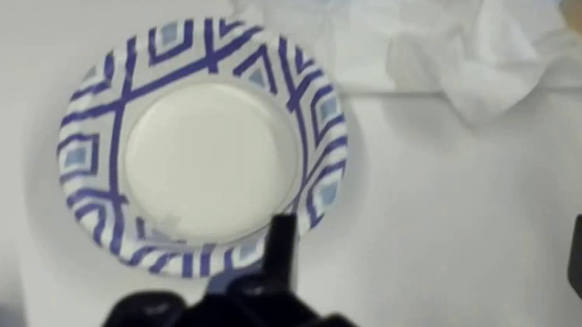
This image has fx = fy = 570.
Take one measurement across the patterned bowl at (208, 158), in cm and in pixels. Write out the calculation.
Actual size ≈ 14.9 cm
Edge pixels: (76, 218), (322, 72)
Size in the image = sqrt((322 - 76)^2 + (218 - 72)^2) = 286 px
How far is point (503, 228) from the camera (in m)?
0.34
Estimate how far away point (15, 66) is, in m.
0.34
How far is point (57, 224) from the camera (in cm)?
31.1
